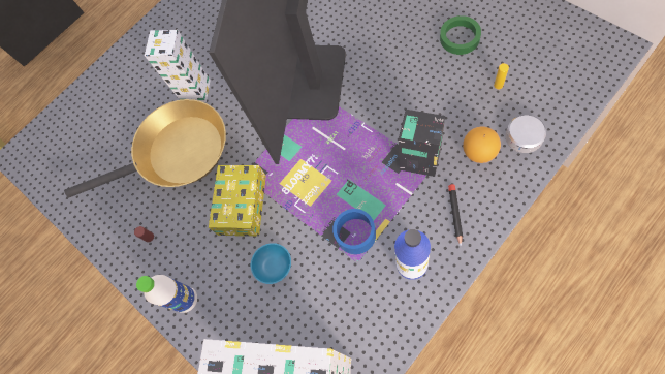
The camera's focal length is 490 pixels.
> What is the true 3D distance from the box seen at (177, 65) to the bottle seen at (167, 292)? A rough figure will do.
The Euclidean distance from the box seen at (177, 65) to the bottle seen at (167, 292) measures 52 centimeters.
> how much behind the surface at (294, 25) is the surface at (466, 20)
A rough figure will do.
The depth offset of the surface at (466, 20) relative to the surface at (294, 25) is 22 centimeters.
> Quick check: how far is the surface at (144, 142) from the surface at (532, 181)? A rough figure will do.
Measured in 3D, the distance from the surface at (144, 142) to the surface at (532, 181) is 94 centimeters.
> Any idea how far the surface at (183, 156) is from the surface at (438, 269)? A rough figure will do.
The distance from the surface at (183, 156) to the surface at (438, 269) is 68 centimeters.
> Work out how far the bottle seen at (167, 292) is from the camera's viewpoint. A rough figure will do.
The camera sees the bottle seen at (167, 292) at a depth of 97 centimeters.
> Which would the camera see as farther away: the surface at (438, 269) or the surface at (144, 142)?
Comparing the surface at (144, 142) and the surface at (438, 269), the more distant object is the surface at (144, 142).
